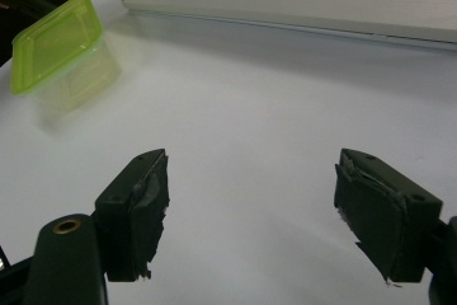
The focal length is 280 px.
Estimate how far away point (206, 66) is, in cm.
26.4
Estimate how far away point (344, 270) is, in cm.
14.1
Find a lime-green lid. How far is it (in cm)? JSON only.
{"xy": [43, 42], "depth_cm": 32.8}
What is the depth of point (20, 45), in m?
0.338
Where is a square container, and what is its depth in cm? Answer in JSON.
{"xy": [64, 67], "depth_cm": 27.1}
